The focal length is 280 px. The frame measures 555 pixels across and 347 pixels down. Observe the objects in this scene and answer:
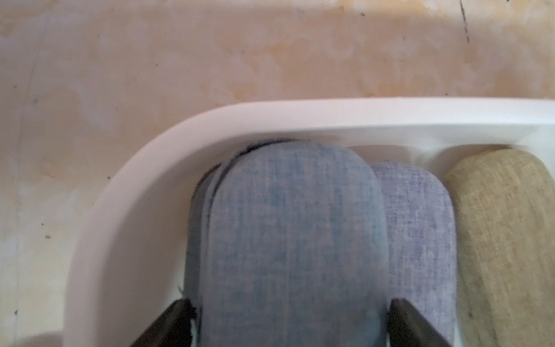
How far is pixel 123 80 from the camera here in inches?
5.24

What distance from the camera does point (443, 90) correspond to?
15.9cm

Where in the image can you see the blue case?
(294,220)

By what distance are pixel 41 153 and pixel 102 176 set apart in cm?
2.7

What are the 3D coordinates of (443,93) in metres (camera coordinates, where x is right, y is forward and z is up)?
(0.098, 0.159, 0.044)

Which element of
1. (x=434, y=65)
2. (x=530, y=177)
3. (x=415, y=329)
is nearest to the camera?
(x=415, y=329)

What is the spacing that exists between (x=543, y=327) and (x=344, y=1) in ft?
0.587

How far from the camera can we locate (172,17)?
13.4 cm

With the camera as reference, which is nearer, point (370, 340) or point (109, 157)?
point (370, 340)

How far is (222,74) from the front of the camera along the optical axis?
14.0 cm

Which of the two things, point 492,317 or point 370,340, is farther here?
point 492,317

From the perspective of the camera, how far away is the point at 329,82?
0.486 ft

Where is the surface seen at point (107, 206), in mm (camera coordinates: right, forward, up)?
(-40, 67, -7)

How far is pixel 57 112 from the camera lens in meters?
0.130

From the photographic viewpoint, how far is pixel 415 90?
0.156 m

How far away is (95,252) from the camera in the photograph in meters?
0.068

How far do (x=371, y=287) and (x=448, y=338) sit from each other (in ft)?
0.134

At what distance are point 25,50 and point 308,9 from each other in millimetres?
134
